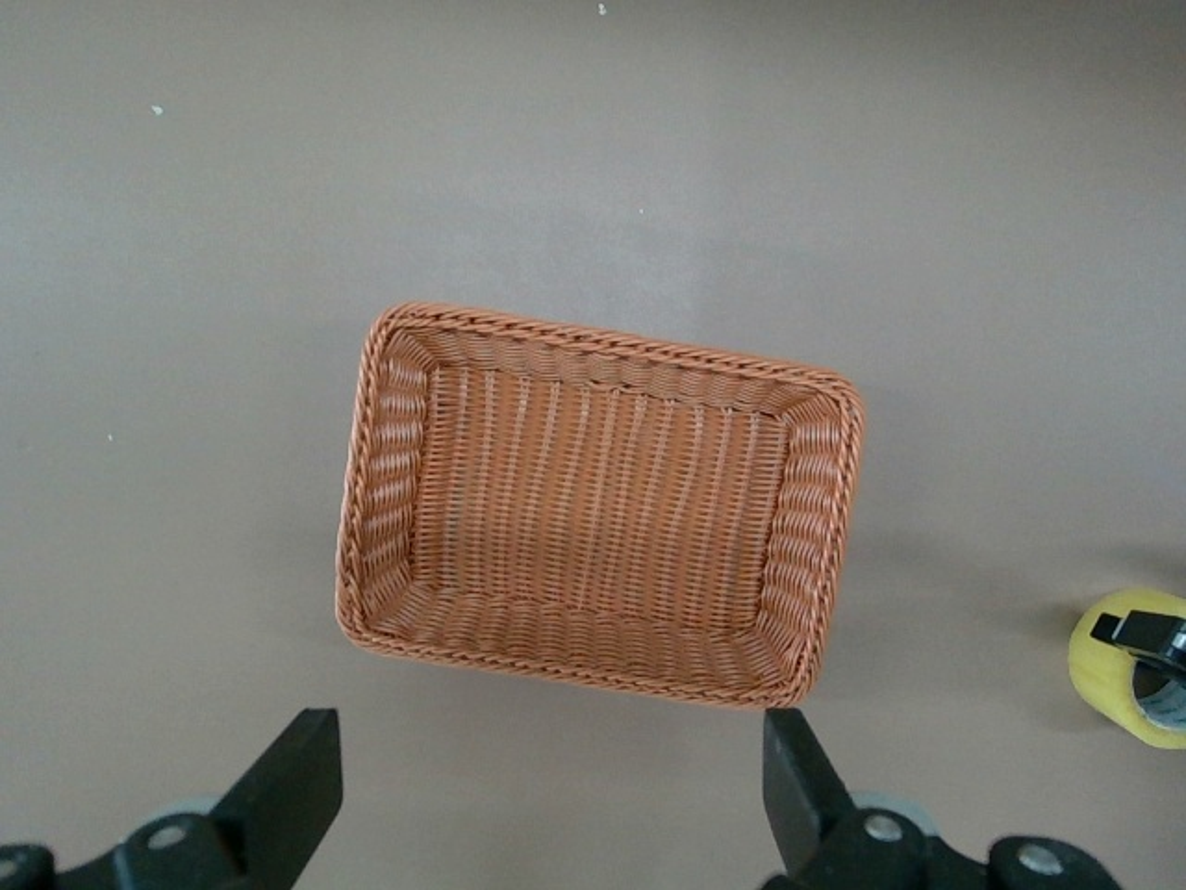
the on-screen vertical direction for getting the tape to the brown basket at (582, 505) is up
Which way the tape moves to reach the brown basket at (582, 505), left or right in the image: left.
